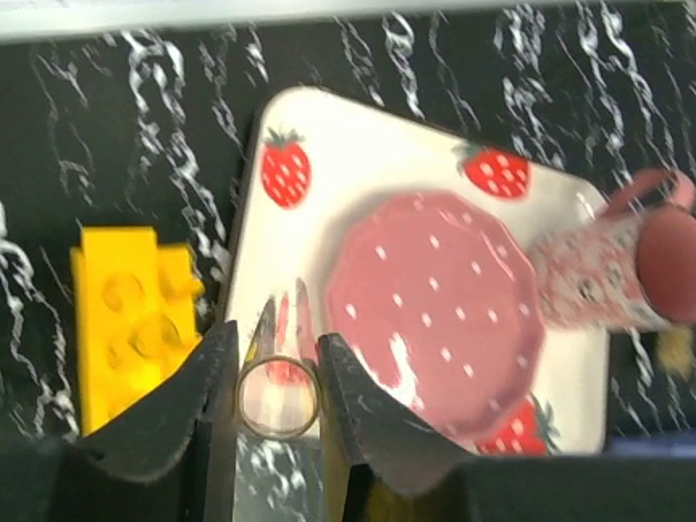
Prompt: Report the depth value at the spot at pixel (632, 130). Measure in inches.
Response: I'd estimate 26 inches.

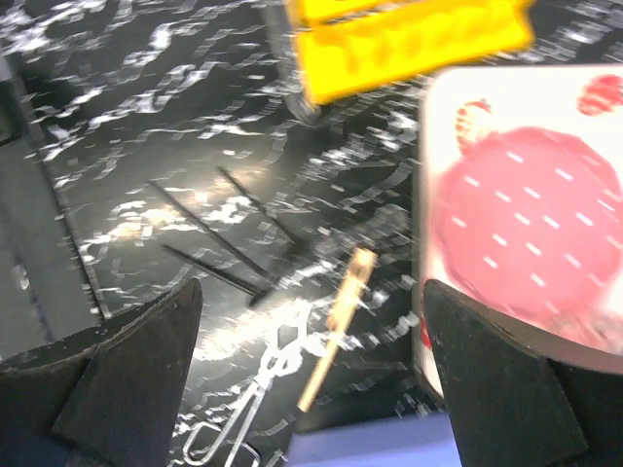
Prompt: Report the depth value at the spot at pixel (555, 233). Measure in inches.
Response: I'd estimate 15 inches.

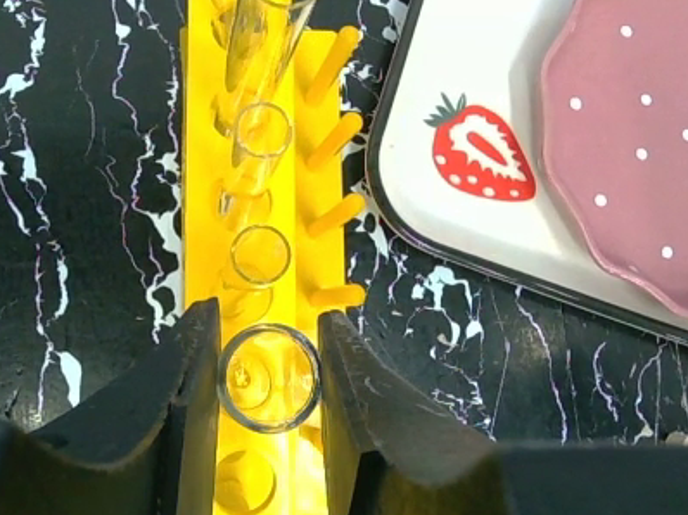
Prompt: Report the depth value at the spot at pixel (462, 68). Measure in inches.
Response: I'd estimate 14 inches.

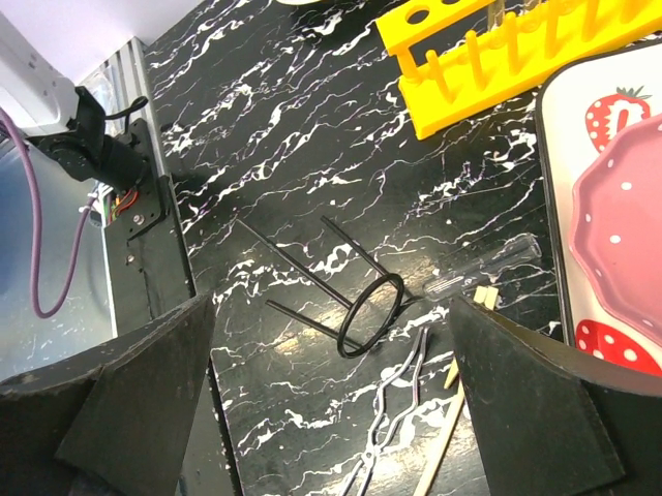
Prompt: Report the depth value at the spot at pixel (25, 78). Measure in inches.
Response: I'd estimate 15 inches.

